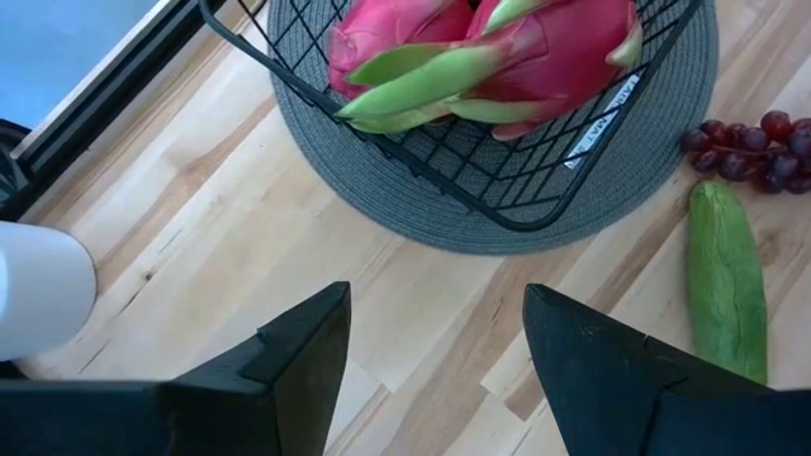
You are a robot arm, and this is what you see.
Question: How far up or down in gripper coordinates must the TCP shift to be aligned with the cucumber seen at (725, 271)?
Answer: down: 6.7 centimeters

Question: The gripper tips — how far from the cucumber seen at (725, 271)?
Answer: 27.2 centimeters

